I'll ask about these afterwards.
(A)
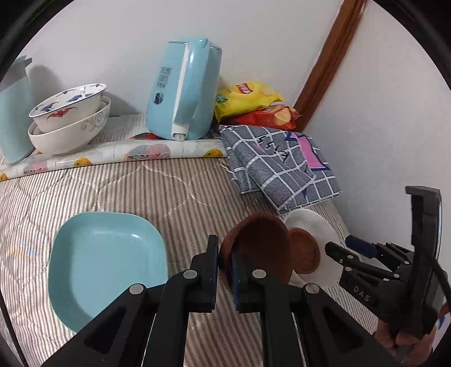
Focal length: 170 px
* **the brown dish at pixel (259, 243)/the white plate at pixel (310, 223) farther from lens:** white plate
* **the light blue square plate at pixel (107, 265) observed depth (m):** 0.156
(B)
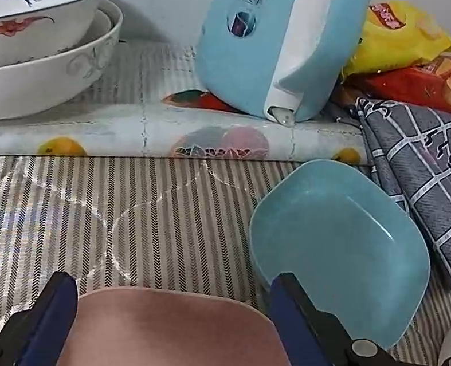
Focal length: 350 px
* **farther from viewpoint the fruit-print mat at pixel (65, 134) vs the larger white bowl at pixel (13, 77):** fruit-print mat
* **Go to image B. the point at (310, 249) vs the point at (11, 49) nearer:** point at (11, 49)
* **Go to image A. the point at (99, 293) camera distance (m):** 0.133
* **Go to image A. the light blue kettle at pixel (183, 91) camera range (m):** 0.203
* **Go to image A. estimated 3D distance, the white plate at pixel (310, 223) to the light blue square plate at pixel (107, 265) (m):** 0.287
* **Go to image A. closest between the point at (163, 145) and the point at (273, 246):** point at (273, 246)
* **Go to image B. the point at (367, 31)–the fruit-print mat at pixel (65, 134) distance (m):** 0.340
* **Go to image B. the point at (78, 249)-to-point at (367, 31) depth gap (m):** 0.147
